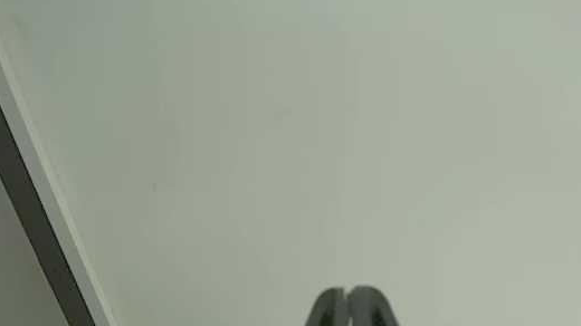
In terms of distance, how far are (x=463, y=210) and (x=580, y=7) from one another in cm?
25.2

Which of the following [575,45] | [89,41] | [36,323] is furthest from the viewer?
[36,323]

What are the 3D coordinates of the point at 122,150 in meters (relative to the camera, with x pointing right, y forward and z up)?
(-0.206, 0.704, 0.014)

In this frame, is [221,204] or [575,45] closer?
[575,45]

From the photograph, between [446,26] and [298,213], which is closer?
[446,26]

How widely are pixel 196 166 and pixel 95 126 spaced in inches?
5.06

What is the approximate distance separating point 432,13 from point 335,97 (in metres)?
0.135

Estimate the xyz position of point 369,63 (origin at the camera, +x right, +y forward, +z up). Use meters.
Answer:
(0.087, 0.618, 0.107)

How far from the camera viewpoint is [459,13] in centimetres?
58.7

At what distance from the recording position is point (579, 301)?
0.685m

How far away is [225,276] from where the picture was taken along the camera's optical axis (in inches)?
29.61

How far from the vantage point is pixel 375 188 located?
2.197 ft

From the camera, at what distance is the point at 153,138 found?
2.268 feet

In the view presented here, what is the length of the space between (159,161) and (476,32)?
1.309 ft

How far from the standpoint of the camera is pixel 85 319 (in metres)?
0.812

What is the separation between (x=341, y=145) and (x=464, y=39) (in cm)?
17.7

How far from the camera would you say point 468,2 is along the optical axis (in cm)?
58.2

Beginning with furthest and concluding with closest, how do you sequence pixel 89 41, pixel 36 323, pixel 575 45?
pixel 36 323, pixel 89 41, pixel 575 45

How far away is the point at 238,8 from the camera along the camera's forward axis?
619 millimetres

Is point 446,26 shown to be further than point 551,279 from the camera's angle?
No

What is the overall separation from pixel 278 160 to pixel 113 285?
0.321m

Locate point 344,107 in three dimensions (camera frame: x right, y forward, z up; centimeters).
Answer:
(6.3, 64.1, 6.2)

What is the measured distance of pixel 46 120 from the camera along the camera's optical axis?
2.313 ft
